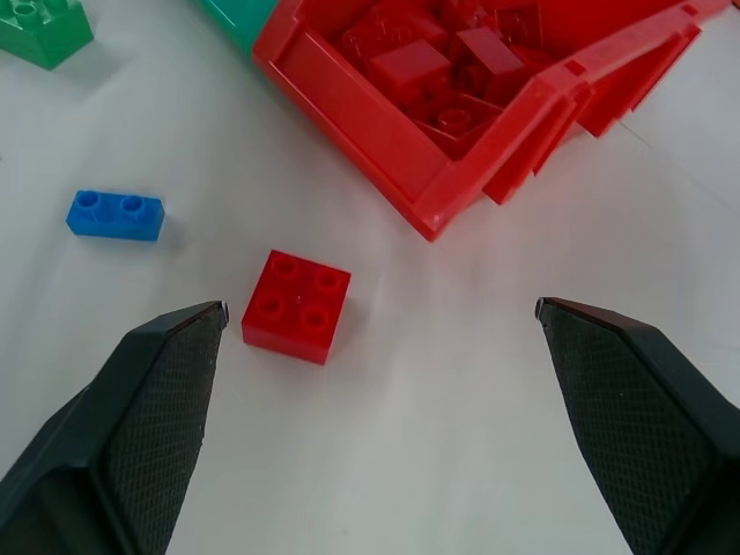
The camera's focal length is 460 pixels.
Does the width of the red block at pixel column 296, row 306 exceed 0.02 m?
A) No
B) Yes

B

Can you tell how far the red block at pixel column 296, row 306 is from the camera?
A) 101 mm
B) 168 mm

B

